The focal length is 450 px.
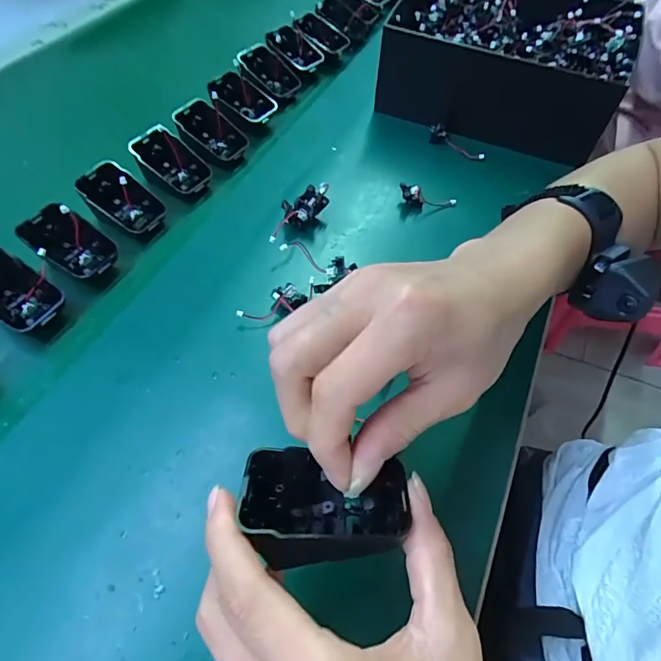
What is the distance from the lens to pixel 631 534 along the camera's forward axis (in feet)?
0.98

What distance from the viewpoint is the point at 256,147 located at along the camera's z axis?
49.5 cm

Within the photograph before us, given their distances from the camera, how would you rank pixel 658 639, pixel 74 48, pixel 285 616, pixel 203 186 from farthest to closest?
pixel 74 48
pixel 203 186
pixel 658 639
pixel 285 616

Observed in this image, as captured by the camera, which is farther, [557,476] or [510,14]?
[510,14]

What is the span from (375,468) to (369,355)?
0.05 meters

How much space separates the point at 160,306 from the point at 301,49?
41.1 centimetres

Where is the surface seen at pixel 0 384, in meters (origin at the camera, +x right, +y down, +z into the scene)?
(-0.233, 0.038, 0.321)

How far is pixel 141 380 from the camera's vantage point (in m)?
0.32

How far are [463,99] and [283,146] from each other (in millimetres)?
194

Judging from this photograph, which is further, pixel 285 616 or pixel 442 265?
pixel 442 265

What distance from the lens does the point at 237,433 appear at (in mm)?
296

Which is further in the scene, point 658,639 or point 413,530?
point 658,639

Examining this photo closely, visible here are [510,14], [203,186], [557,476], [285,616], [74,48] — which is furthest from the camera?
[74,48]

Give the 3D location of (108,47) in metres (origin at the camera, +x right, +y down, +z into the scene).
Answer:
(-0.446, -0.568, 0.912)

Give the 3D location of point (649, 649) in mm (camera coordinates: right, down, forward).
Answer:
(185, 185, 263)

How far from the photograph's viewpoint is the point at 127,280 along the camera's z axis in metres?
0.38

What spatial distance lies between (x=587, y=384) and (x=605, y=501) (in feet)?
2.87

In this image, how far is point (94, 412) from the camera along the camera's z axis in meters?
0.30

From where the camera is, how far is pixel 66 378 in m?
0.32

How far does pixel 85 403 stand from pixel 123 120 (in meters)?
0.93

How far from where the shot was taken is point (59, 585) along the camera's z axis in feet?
0.80

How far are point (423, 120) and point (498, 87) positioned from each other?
3.70 inches

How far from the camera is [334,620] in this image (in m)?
0.18
